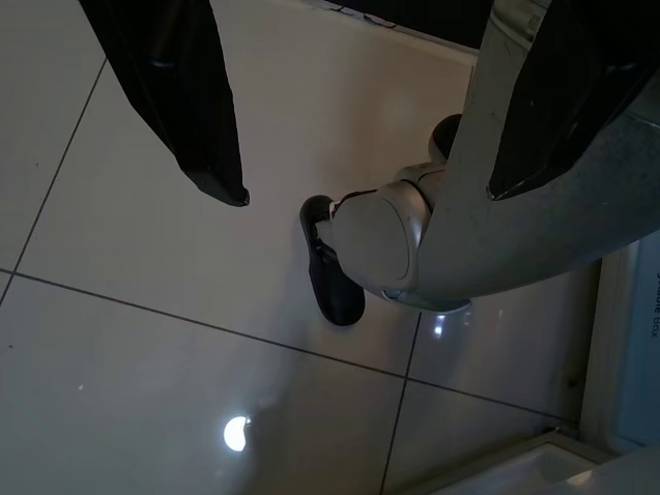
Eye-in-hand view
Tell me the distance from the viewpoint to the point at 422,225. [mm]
Depth: 256 millimetres.

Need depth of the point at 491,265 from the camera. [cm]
20.5 centimetres from the camera.

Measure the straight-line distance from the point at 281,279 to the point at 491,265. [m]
0.474 metres or so.

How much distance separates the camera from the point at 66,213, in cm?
It's 62.9 centimetres away.

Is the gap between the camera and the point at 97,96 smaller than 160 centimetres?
Yes.

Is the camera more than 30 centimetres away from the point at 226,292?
Yes.

